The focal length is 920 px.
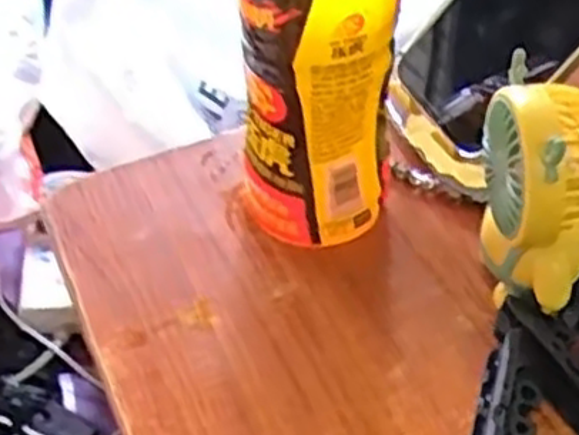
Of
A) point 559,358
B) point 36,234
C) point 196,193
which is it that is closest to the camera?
point 559,358

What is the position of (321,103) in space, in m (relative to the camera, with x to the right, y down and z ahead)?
(0.013, -0.048, 0.384)

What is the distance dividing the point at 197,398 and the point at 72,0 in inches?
18.20

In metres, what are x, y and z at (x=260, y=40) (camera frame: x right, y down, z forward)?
(-0.012, -0.071, 0.370)

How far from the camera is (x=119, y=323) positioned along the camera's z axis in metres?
0.422

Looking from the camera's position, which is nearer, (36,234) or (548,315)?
(548,315)

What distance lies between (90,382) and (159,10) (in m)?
0.327

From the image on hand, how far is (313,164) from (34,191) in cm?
43.6

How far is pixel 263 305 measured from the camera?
1.404ft

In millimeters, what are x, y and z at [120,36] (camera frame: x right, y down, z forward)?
(-149, -160, 819)

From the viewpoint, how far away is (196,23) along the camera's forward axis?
871 mm

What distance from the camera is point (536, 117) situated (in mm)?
353

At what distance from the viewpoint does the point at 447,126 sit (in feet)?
1.681

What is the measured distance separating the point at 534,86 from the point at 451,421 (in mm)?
142

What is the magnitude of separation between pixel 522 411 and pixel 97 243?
0.713 ft

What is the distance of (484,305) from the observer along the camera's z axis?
424 mm

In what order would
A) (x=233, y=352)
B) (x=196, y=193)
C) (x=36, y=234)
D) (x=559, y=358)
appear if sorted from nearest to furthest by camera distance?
(x=559, y=358)
(x=233, y=352)
(x=196, y=193)
(x=36, y=234)

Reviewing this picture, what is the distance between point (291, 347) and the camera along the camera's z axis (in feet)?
1.360

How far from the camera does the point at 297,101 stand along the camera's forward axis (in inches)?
15.23

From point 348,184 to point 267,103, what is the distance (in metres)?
0.056

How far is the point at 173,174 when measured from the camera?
1.610 feet

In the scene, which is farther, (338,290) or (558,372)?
(338,290)

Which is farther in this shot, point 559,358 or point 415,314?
point 415,314
